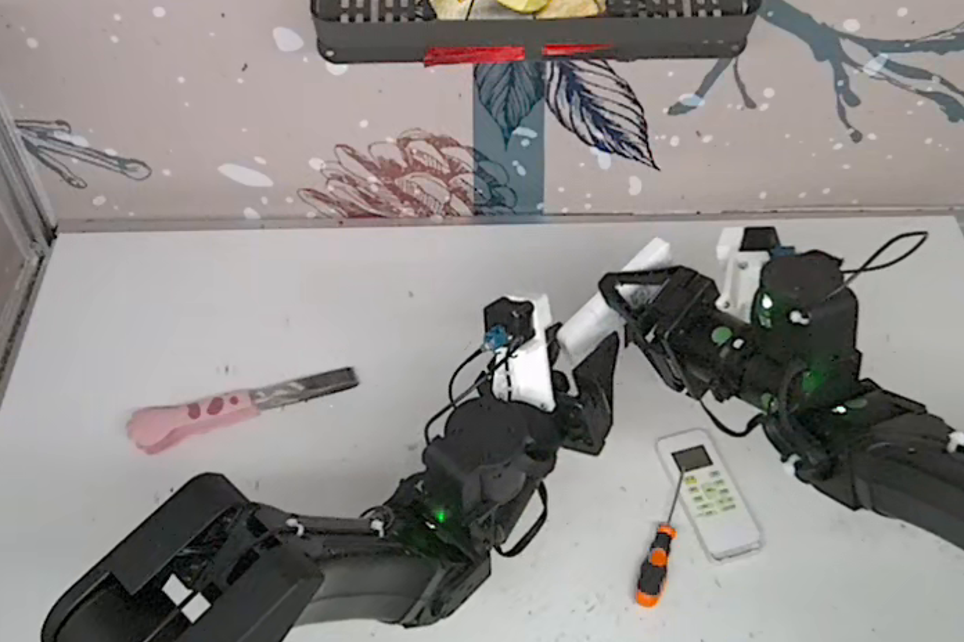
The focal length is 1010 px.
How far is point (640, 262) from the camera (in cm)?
86.4
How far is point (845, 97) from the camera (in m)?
1.158
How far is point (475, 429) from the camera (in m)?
0.693
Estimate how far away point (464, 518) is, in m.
0.706
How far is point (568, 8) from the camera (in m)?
0.901
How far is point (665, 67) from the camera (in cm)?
113.4
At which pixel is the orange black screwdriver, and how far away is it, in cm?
(650, 581), 91.7 cm
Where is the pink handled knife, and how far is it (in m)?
(172, 422), 1.023 m
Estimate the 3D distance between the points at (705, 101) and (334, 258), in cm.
48.7
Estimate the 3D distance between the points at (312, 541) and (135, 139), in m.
0.756
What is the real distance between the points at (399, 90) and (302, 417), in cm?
38.9
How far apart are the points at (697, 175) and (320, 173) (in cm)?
46.1
